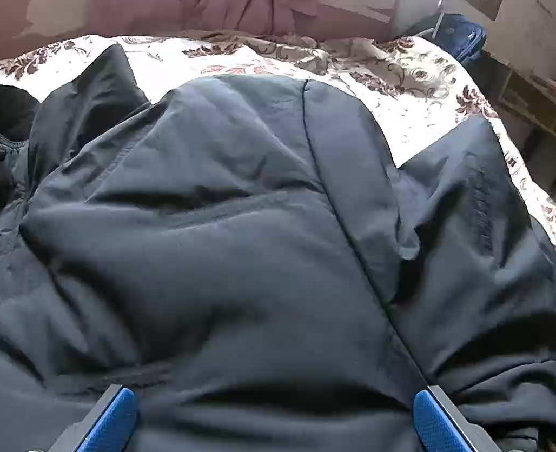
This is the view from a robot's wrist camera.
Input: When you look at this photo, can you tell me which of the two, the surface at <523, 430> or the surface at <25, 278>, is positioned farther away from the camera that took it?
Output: the surface at <25, 278>
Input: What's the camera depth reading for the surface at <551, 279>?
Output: around 4.4 inches
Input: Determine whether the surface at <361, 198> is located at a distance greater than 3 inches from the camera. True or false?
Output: true
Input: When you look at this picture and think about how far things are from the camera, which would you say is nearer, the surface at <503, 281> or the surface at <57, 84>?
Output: the surface at <503, 281>
